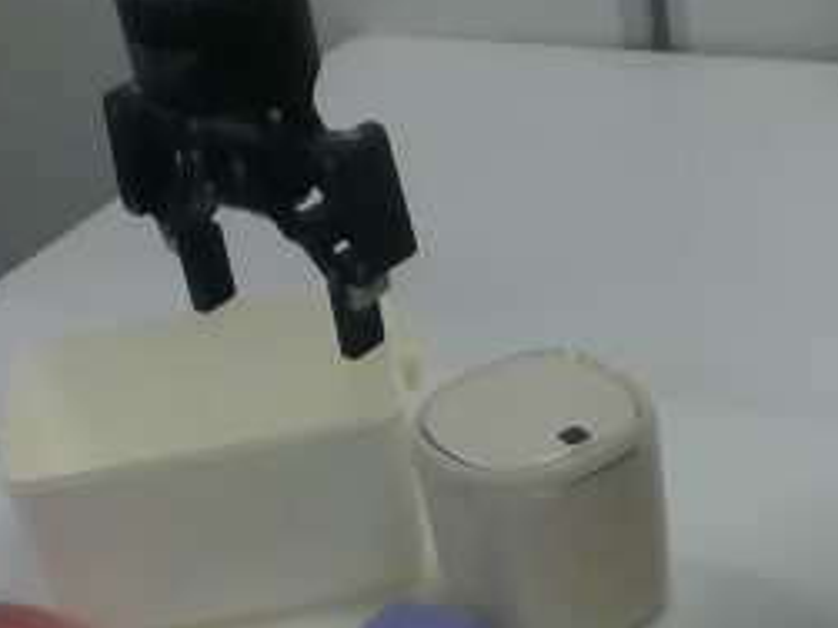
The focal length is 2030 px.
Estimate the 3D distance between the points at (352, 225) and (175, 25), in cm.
10.2
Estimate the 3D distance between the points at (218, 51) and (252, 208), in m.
0.082
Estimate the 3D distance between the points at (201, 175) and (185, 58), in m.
0.072
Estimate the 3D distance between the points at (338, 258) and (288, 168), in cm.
4.1
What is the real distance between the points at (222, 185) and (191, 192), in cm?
1.5
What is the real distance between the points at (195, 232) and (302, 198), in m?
0.077
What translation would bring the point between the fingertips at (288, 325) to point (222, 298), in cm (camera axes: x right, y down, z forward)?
-3.4, -1.4, 2.4
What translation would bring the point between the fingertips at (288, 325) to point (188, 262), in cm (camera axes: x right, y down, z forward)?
-4.4, -2.8, 0.2
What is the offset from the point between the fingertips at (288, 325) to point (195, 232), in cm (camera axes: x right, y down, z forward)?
-4.1, -4.1, 0.1
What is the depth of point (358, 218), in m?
0.804
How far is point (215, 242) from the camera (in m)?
0.902
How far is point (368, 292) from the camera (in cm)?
84.7
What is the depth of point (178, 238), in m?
0.894
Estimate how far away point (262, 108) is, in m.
0.798
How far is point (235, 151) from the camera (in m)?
0.823
